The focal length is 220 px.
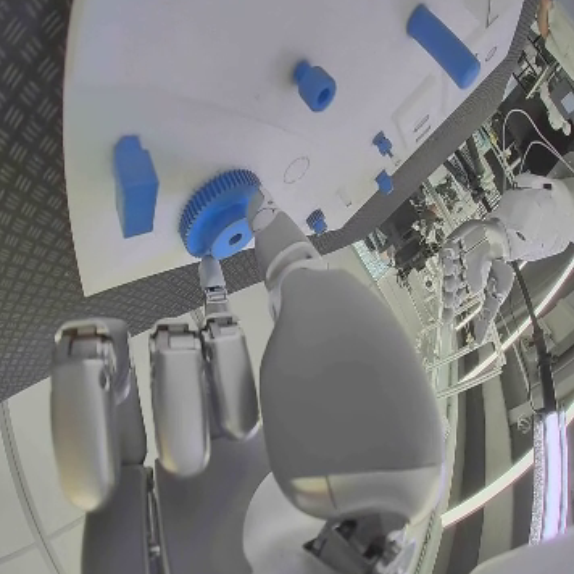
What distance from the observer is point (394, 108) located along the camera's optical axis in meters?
0.16

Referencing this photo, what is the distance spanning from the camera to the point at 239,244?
0.15 metres

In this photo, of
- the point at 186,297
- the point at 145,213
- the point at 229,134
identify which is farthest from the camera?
the point at 186,297

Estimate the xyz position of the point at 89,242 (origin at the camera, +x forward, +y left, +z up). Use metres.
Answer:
(0.082, 0.100, 0.020)

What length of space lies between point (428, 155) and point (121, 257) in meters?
0.52

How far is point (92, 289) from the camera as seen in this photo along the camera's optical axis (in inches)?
4.15

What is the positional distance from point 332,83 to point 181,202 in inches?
3.52

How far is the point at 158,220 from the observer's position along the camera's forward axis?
0.11m

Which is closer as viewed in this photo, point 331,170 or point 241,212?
point 241,212

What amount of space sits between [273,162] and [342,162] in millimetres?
91

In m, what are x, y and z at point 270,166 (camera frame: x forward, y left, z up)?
(0.136, 0.010, 0.064)

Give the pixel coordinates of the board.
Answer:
(195, 12)

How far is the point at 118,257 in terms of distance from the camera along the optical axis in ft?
0.34

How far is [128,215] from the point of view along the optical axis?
0.06m

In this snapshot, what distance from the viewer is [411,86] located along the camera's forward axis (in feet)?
0.47

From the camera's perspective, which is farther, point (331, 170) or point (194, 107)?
point (331, 170)

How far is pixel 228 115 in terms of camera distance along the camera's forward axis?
0.09 meters

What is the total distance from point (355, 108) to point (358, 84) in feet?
0.07
